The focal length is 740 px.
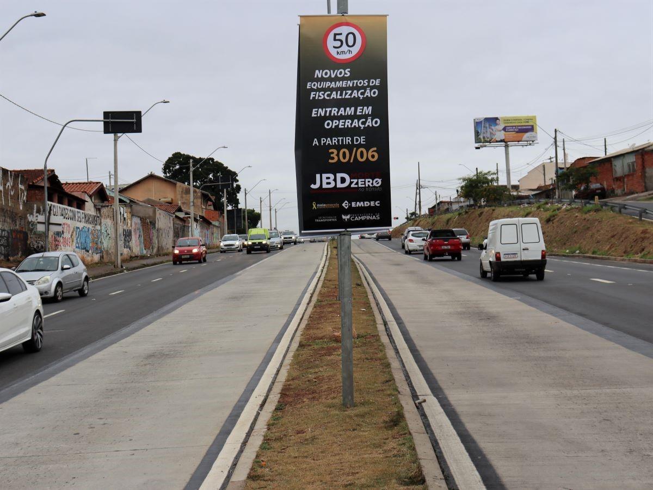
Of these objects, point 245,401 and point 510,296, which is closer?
point 245,401

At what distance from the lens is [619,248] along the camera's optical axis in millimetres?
41219

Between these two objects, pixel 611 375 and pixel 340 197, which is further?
pixel 611 375

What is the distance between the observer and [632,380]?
8.73m

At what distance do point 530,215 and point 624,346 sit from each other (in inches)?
2289

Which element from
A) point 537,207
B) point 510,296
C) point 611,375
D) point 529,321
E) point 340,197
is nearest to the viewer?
point 340,197

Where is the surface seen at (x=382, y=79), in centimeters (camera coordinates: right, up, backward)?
(57, 169, -756)

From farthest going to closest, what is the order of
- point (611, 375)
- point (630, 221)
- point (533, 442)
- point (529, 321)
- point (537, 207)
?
point (537, 207) → point (630, 221) → point (529, 321) → point (611, 375) → point (533, 442)

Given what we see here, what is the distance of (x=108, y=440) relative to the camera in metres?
6.88

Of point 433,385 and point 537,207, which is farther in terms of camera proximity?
point 537,207

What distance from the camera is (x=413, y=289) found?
74.0 feet

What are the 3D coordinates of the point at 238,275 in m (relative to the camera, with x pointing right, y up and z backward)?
(-3.70, -1.27, -31.12)

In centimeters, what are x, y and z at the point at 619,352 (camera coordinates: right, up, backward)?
(421, -155, -1064)

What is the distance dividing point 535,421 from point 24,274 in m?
18.9

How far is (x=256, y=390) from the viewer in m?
8.66

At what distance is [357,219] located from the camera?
7.56m

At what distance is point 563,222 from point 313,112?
5244 centimetres

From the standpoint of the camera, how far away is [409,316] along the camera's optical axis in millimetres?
15781

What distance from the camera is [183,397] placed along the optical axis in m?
8.66

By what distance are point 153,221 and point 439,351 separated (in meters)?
58.9

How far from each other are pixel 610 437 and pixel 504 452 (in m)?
1.03

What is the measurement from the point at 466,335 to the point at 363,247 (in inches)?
2271

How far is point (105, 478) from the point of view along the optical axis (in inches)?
226
